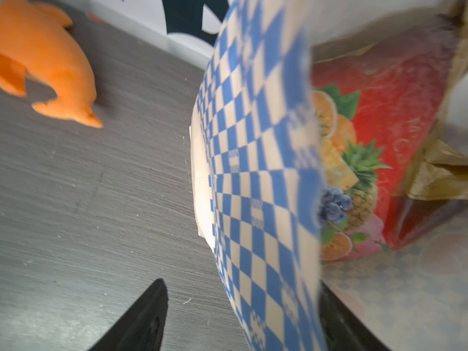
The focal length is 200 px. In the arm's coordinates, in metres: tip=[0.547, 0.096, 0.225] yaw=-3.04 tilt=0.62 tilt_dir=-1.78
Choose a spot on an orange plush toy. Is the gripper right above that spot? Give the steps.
Orange plush toy: pixel (23, 43)
Where the gripper would land: (213, 230)
Gap right in the picture ≈ -0.201 m
Gap up in the picture ≈ 0.184 m
Picture right, in the arm's axes = (cos(yaw), sin(yaw)) = (cos(-3.04), sin(-3.04)) = (-0.995, -0.101)
Picture up, in the arm's axes = (-sin(yaw), cos(yaw)) = (0.101, -0.995)
Move = gap right × picture right + gap up × picture up = -0.201 × (-0.995, -0.101) + 0.184 × (0.101, -0.995) = (0.219, -0.163) m
Goal = tip + move = (0.547, 0.096) + (0.219, -0.163) = (0.766, -0.067) m
Distance to move = √(0.219² + (-0.163)²) = 0.273 m
Lined up (within 0.02 m)? 0.273 ≥ 0.02, so no
